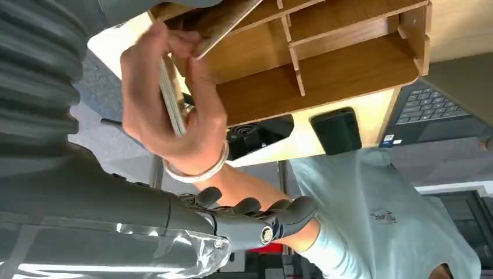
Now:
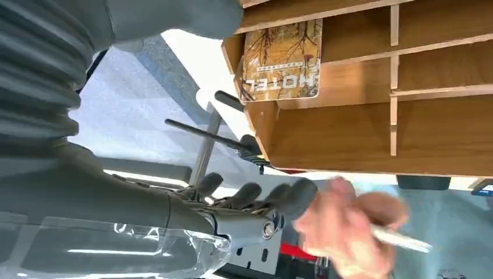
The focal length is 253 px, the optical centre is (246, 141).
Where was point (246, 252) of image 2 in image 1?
hidden
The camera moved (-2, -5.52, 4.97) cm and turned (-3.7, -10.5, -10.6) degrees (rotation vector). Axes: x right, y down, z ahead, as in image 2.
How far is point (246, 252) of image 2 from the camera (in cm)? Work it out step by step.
Match in image 1: hidden, so can't triangulate
Depth by eye ≈ 97.9 cm
